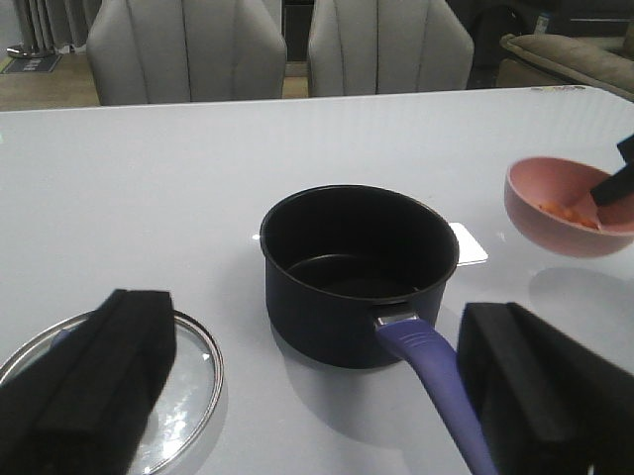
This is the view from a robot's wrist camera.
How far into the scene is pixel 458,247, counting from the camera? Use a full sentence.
In this image, the depth of pixel 458,247 is roughly 0.402 metres.
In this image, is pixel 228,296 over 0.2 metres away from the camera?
yes
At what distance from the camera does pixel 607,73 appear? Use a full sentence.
From the lens, pixel 607,73 is about 1.405 metres away.
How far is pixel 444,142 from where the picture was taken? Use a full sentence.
The range from the camera to pixel 444,142 is 0.793 metres.
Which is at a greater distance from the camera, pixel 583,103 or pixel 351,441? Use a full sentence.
Comparing how far pixel 583,103 and pixel 351,441 are from the camera, the farther is pixel 583,103.
